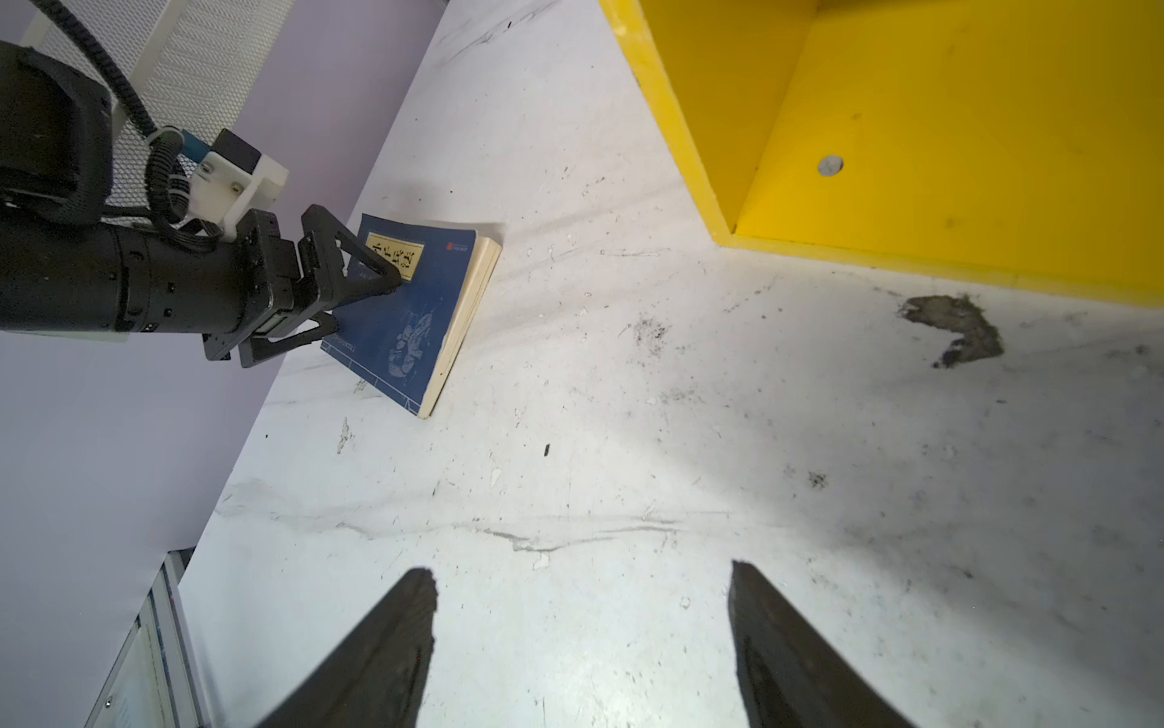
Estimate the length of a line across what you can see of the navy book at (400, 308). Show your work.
Actual span ≈ 12.8 cm
Opposite edges: (370, 383), (434, 227)
Span in pixels = √((434 - 370)² + (383 - 227)²) = 169 px
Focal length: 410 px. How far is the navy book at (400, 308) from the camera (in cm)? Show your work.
Depth = focal length · actual span / span in pixels = 410 · 12.8 / 169 = 31.1 cm
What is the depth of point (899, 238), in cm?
16.0
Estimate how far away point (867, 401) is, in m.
0.160
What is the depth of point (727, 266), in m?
0.207
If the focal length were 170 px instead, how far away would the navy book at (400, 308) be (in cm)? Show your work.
Depth = focal length · actual span / span in pixels = 170 · 12.8 / 169 = 12.9 cm
